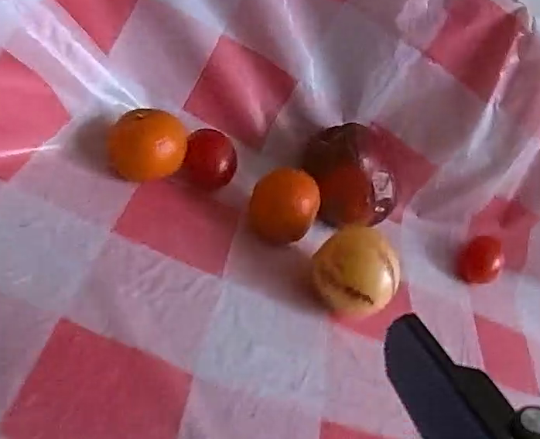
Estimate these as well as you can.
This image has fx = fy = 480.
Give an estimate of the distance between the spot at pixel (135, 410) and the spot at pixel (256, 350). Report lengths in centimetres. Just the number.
6.2

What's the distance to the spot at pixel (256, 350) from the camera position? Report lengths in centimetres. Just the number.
19.9

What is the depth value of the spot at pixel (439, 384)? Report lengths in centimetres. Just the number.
8.9

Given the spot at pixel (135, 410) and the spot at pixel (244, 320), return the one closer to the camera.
spot at pixel (135, 410)

